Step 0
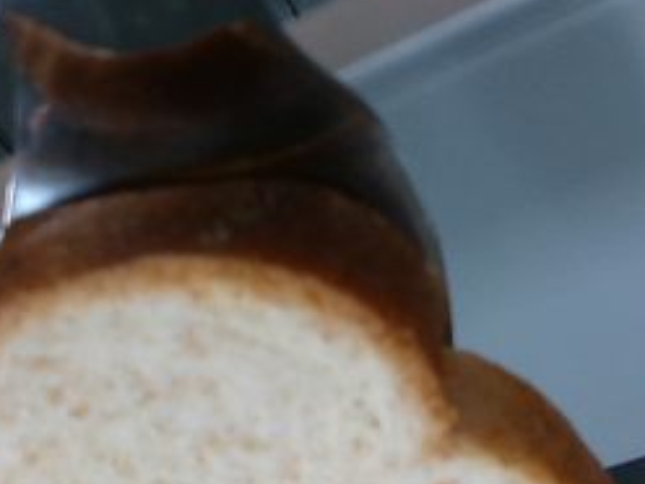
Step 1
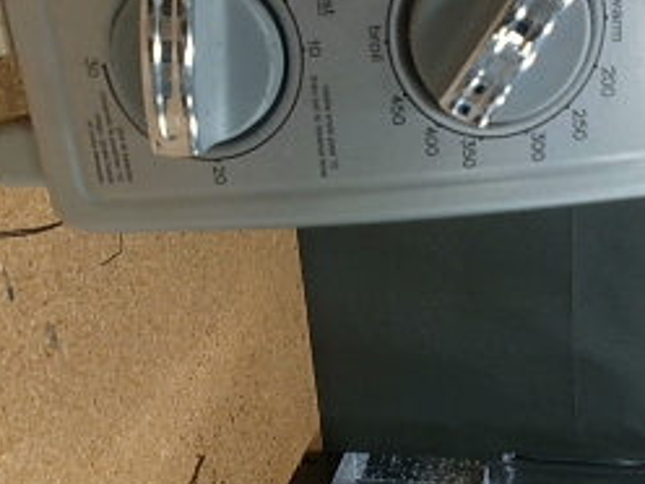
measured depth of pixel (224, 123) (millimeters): 164
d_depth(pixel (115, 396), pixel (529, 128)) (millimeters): 184
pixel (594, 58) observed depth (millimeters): 157
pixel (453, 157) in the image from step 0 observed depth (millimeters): 189
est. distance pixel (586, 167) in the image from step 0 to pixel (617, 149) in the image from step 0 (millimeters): 8
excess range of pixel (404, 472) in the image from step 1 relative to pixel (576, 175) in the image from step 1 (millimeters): 404
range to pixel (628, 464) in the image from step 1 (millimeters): 571
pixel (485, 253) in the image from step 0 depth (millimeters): 210
